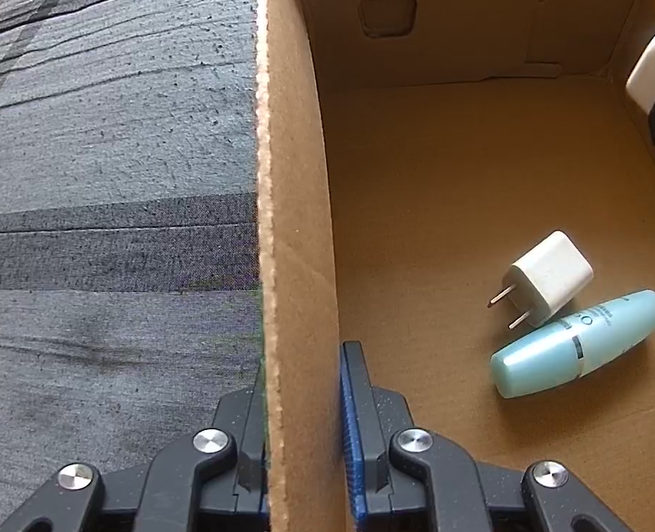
What's the distance from my viewpoint to the point at column 165, row 235? No need to be exact.

The camera is 9 inches from the point at column 165, row 235.

What's the distance from my viewpoint to the point at column 388, row 365? No need to be exact.

The camera is 7 inches from the point at column 388, row 365.

What's the distance from my viewpoint to the point at column 93, row 59? No need to be exact.

The camera is 11 inches from the point at column 93, row 59.

What's the distance from my viewpoint to the point at column 444, row 429? No need to be exact.

The camera is 7 inches from the point at column 444, row 429.

